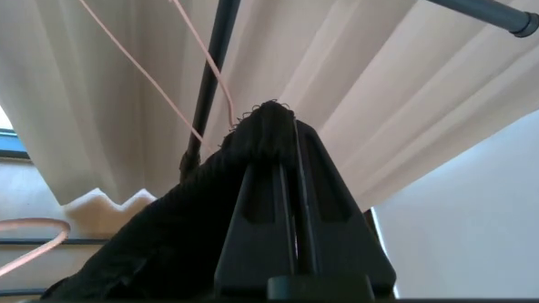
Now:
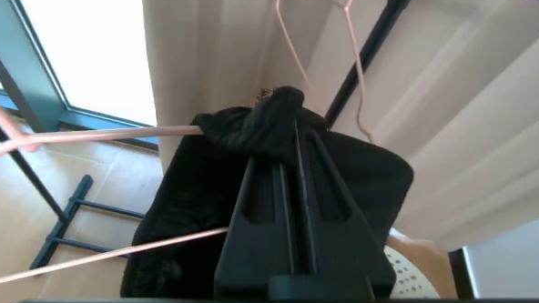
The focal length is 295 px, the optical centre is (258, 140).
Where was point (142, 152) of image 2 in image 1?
[21, 164]
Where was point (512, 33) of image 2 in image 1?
[383, 11]
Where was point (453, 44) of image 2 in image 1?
[332, 23]
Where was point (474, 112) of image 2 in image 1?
[362, 89]
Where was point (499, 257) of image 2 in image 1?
[400, 211]
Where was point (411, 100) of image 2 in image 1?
[302, 83]
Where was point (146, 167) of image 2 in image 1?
[30, 182]
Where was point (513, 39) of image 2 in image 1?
[385, 17]
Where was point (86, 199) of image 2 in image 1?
out of view
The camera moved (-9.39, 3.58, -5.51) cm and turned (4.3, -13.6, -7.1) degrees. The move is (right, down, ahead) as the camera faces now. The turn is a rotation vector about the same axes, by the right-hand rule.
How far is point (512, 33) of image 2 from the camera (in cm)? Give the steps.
Same point in image 1: (383, 11)
Lens distortion: too large to triangulate
Depth by eye ≈ 53.6 cm
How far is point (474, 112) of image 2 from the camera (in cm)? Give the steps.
Same point in image 1: (362, 89)
Lens distortion: too large to triangulate
Depth by eye ≈ 69.1 cm
